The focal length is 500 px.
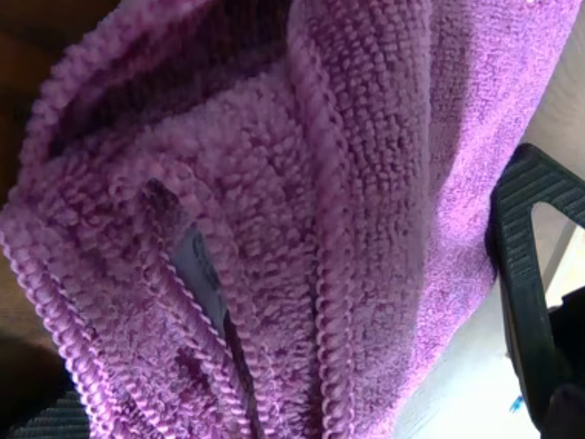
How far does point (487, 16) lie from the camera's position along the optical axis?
104 millimetres

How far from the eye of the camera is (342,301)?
7.8cm

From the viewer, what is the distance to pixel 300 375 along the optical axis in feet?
0.264

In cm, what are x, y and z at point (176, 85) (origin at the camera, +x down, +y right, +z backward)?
(-2.0, -1.7, -7.7)

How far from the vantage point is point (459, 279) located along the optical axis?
0.138 m

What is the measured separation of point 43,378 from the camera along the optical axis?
0.093 m

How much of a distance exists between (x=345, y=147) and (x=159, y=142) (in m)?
0.026

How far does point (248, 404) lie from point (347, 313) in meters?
0.023

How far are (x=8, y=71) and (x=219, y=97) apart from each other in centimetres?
2.8

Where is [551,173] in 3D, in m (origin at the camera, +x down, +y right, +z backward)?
(-0.013, 0.074, -0.139)

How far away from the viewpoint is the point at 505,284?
0.478ft

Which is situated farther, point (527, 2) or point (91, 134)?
point (527, 2)

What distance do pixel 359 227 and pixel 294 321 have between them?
1.8 cm

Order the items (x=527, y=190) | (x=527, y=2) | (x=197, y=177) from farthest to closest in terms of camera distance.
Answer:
1. (x=527, y=190)
2. (x=527, y=2)
3. (x=197, y=177)

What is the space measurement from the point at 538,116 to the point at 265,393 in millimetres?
307

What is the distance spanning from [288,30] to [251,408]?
2.42 inches

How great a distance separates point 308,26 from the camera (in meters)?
0.074

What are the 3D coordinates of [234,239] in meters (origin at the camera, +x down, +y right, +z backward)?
(0.003, -0.008, -0.070)

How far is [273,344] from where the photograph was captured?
7.7 cm

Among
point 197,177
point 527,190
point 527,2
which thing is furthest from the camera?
point 527,190

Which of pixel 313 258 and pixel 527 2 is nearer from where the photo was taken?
pixel 313 258

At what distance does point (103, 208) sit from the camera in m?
0.068

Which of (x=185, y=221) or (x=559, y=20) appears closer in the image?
(x=185, y=221)
